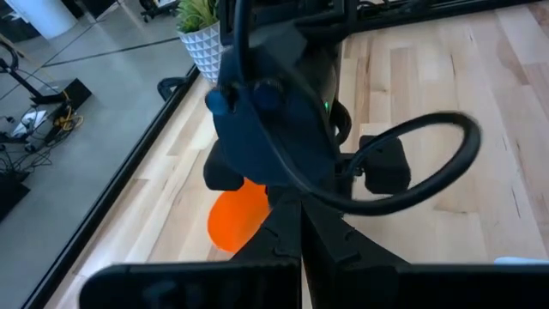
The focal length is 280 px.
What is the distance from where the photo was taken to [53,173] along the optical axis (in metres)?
2.29

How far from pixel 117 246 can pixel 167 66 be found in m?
2.92

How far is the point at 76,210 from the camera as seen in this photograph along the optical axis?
1.89 meters

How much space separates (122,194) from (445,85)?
566mm

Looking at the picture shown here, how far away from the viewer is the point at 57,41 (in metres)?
4.48

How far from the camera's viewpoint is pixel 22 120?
280.1 cm

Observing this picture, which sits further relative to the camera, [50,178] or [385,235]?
[50,178]

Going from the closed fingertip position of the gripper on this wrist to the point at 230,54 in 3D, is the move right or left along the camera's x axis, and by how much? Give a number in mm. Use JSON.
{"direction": "left", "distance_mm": 31}

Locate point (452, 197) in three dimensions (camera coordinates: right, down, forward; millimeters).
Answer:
(198, 46, 311)

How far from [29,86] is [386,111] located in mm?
3722

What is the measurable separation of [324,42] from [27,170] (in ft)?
10.52

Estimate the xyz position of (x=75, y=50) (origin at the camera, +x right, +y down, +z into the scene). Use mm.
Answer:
(-3178, -1681, 4325)

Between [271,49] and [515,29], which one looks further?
[515,29]

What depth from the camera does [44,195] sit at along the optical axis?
213.5 cm

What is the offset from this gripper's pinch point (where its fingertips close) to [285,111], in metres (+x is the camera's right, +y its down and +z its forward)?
(-0.006, -0.040, 0.020)

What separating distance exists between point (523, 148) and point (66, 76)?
4.71 m

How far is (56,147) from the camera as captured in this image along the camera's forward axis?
256.5cm

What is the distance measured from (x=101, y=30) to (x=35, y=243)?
13.554 ft

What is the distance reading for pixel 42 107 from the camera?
2883mm

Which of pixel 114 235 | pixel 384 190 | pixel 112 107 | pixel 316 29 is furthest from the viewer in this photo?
pixel 112 107

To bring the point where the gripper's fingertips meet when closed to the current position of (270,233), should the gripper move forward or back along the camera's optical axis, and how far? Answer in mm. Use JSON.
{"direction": "back", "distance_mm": 37}

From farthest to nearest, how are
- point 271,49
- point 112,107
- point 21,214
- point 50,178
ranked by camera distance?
point 112,107 → point 50,178 → point 21,214 → point 271,49

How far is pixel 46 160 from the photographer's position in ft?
8.10

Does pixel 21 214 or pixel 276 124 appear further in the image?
pixel 21 214

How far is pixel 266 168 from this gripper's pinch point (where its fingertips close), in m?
0.04

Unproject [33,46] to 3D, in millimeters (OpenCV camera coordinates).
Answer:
(-4053, -1838, 4586)

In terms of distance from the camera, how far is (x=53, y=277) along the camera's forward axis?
0.40 metres
